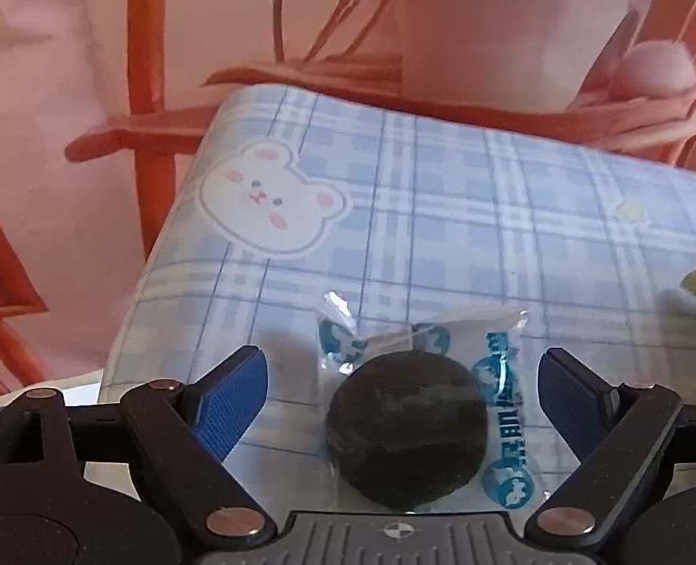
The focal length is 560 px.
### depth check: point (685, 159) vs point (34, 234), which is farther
That's point (685, 159).

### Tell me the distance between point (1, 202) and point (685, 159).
~0.504 meters

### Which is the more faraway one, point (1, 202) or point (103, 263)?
Point (103, 263), by depth.

